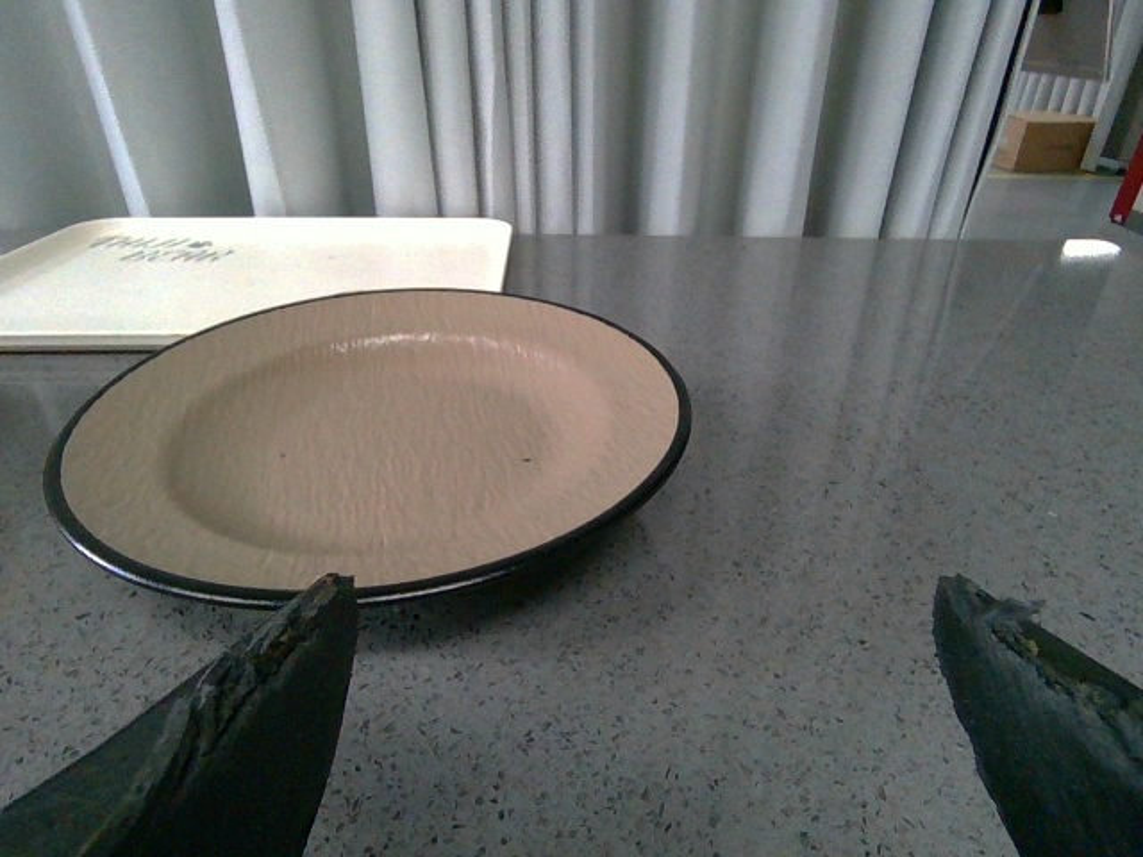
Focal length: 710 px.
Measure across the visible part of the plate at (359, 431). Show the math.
Actual size ≈ 21.0 cm
Edge pixels: (48, 466), (688, 431)
Size in pixels = √((688 − 48)² + (466 − 431)²) = 641 px
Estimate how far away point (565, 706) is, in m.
0.205
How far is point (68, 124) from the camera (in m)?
0.657
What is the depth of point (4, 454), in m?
0.319
